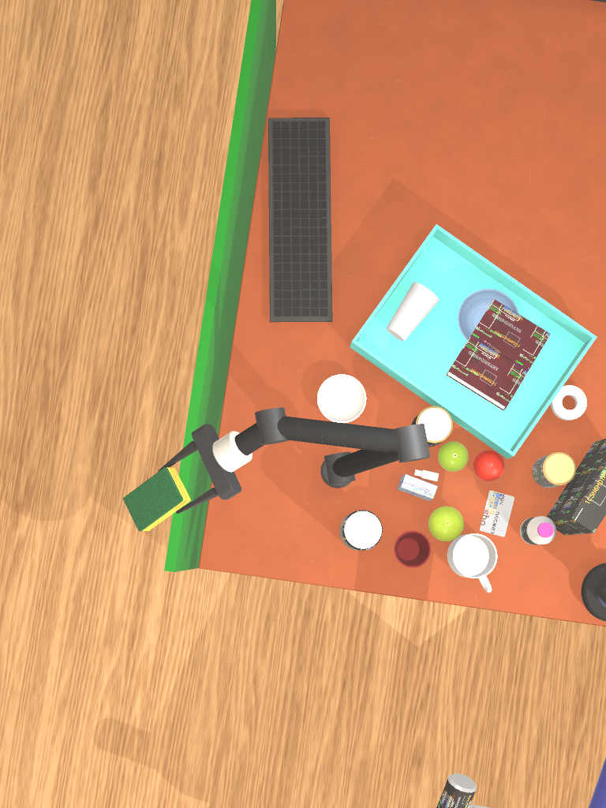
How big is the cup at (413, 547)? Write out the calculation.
True size ≈ 7.4 cm
Edges: (399, 562), (424, 537)
Size in the image = √((424 - 399)² + (562 - 537)²) = 35 px
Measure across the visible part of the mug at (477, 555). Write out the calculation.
True size ≈ 9.2 cm
Edges: (465, 577), (488, 539)
Size in the image = √((488 - 465)² + (577 - 539)²) = 44 px
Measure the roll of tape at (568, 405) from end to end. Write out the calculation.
True size ≈ 7.3 cm
Edges: (560, 417), (580, 389)
Size in the image = √((580 - 560)² + (417 - 389)²) = 34 px
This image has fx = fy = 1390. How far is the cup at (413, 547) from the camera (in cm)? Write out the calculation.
Depth = focal length × true size / size in the image = 1390 × 7.4 / 35 = 293.9 cm
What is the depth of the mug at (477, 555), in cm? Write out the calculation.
Depth = focal length × true size / size in the image = 1390 × 9.2 / 44 = 290.6 cm
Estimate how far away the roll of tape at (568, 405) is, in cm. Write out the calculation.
Depth = focal length × true size / size in the image = 1390 × 7.3 / 34 = 298.4 cm
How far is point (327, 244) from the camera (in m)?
2.899
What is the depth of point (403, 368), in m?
2.885
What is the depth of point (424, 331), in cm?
289.4
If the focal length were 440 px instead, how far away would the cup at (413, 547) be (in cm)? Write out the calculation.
Depth = focal length × true size / size in the image = 440 × 7.4 / 35 = 93.0 cm
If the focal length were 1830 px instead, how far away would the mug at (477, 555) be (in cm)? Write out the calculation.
Depth = focal length × true size / size in the image = 1830 × 9.2 / 44 = 382.6 cm
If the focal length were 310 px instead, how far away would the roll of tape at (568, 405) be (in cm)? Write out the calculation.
Depth = focal length × true size / size in the image = 310 × 7.3 / 34 = 66.6 cm
